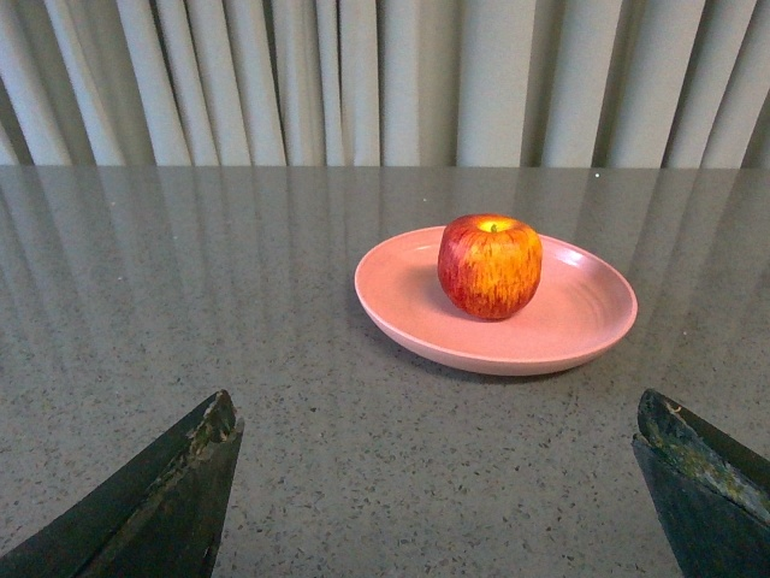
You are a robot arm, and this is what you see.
the apple at (x=490, y=253) - width (meters) = 0.068
the shallow pink plate at (x=581, y=312) distance from lens (meters) = 0.339
